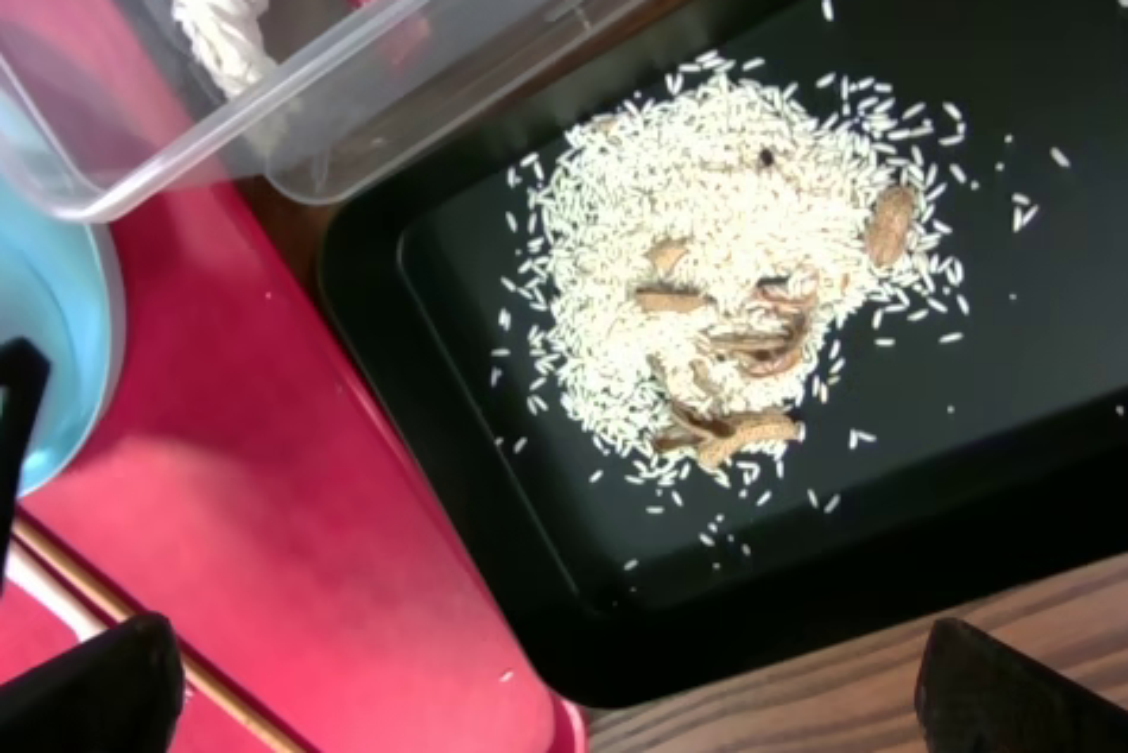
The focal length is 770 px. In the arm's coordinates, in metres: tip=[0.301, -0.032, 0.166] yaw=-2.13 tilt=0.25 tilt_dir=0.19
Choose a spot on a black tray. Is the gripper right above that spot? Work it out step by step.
Black tray: pixel (1000, 490)
Where the gripper would land: (640, 355)
Gap right in the image ≈ 0.117 m
Gap up in the image ≈ -0.040 m
Image right, in the arm's axes = (cos(yaw), sin(yaw)) = (cos(-2.13), sin(-2.13)) = (-0.531, -0.848)
Image up, in the arm's axes = (-sin(yaw), cos(yaw)) = (0.848, -0.531)
Move = gap right × image right + gap up × image up = 0.117 × (-0.531, -0.848) + (-0.040) × (0.848, -0.531) = (-0.096, -0.078) m
New position = tip + move = (0.301, -0.032) + (-0.096, -0.078) = (0.205, -0.110) m
Length of the move = √((-0.096)² + (-0.078)²) = 0.124 m
Lined up (within 0.02 m)? 0.124 ≥ 0.02, so no
